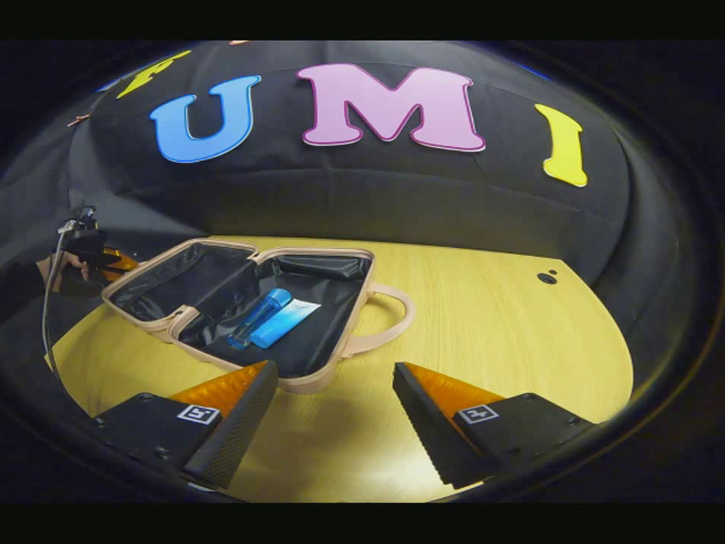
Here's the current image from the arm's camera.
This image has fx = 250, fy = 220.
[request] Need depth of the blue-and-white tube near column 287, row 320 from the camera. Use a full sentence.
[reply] The blue-and-white tube near column 287, row 320 sits 34.4cm from the camera.
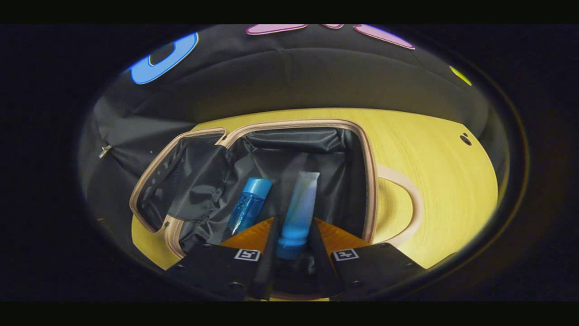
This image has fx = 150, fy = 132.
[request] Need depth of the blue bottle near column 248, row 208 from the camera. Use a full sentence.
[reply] The blue bottle near column 248, row 208 sits 18.9cm from the camera.
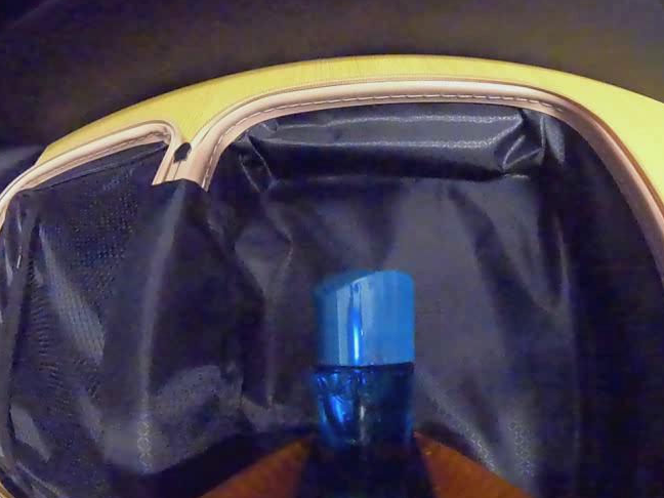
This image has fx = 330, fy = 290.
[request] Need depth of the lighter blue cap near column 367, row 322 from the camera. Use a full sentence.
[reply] The lighter blue cap near column 367, row 322 sits 10.9cm from the camera.
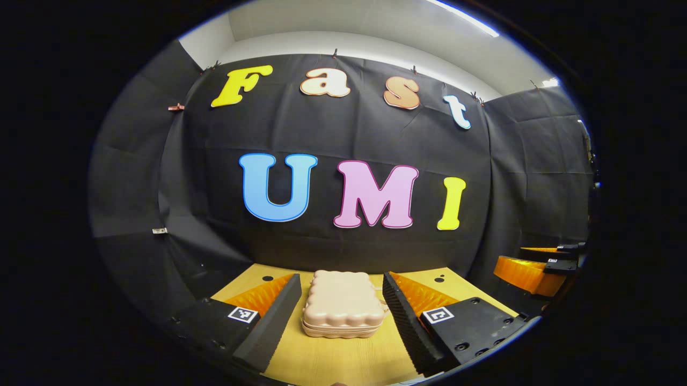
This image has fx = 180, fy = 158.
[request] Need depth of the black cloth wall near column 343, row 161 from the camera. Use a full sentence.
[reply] The black cloth wall near column 343, row 161 sits 68.8cm from the camera.
